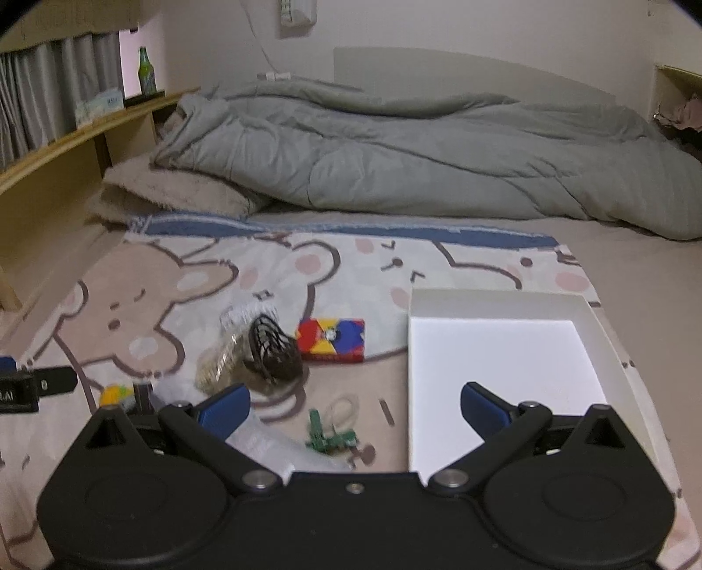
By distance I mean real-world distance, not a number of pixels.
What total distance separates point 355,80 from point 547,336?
3.535 feet

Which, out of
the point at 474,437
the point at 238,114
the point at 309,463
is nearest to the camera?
the point at 309,463

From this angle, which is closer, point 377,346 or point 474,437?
point 474,437

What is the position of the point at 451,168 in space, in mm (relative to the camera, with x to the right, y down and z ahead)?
(219, -321, 700)

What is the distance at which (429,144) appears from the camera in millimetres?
718

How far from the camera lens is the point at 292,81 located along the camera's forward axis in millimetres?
814

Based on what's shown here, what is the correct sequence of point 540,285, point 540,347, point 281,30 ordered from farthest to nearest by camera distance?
1. point 281,30
2. point 540,285
3. point 540,347

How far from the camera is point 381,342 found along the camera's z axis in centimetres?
43.4

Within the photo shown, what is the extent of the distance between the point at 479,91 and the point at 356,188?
709mm

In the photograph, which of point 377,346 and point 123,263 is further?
point 123,263

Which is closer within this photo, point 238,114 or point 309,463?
point 309,463

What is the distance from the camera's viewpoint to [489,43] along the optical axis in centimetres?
83.1

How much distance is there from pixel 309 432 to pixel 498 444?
0.295 metres

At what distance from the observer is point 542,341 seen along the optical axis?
0.409 metres

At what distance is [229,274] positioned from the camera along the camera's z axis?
21.69 inches

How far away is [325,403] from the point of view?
1.176 feet

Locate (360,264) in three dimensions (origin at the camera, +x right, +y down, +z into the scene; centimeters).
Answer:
(0.5, -6.8, 54.3)

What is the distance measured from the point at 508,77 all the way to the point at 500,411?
129.0 centimetres

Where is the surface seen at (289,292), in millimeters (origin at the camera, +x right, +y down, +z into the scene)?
(-109, -20, 513)

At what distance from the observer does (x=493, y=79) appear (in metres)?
0.912

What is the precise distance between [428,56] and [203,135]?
0.832 meters

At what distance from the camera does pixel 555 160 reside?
665 mm

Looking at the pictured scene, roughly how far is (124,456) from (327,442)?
272 millimetres
